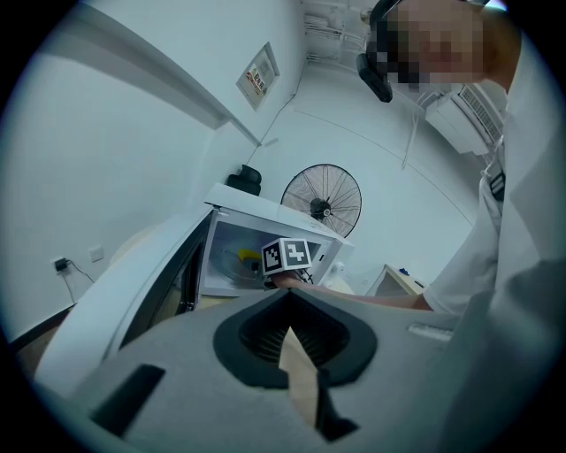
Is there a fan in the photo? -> Yes, there is a round fan with a dark wire guard in the background.
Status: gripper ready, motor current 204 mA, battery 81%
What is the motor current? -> 204 mA
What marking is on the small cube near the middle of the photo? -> It has black-and-white square marker patterns on its faces.
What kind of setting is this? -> An indoor room with white walls
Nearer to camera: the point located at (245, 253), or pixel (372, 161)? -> The point located at (245, 253) is closer to the camera.
